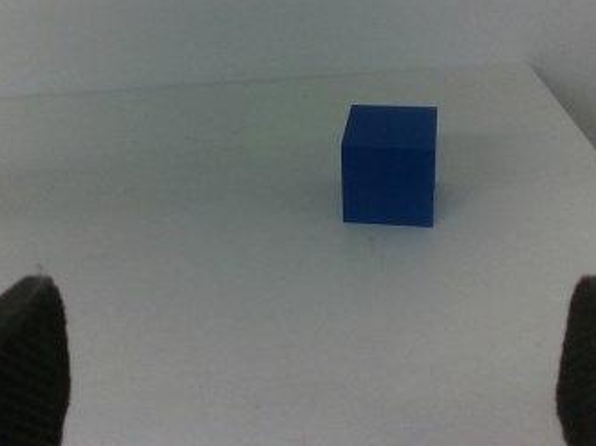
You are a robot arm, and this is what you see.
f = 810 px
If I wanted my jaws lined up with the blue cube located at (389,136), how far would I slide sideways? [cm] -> The lateral offset of the blue cube located at (389,136) from the gripper fingertips is 5.9 centimetres right.
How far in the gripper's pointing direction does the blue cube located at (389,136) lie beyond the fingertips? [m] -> Along where the gripper points, the separation between its tips and the blue cube located at (389,136) is 0.319 metres.
